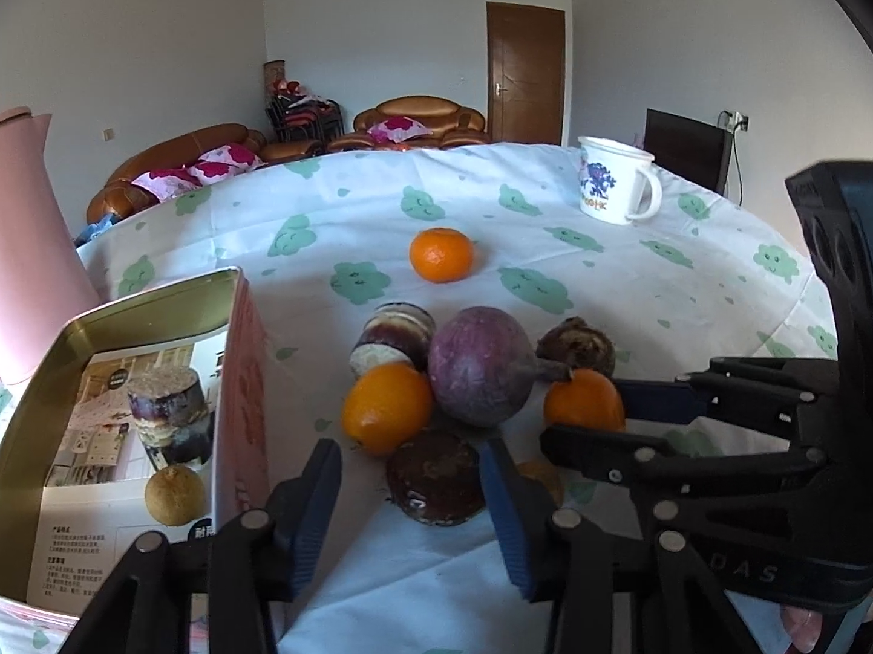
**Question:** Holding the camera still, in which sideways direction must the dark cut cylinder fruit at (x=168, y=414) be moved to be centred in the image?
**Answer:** right

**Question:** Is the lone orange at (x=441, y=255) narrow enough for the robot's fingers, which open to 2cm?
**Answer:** nope

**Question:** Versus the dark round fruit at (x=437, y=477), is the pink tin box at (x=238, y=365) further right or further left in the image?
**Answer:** left

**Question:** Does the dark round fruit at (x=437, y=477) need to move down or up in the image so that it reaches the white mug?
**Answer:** up

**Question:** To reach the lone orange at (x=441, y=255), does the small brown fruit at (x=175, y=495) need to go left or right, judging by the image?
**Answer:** right

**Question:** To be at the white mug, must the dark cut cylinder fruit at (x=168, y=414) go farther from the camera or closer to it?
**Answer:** farther

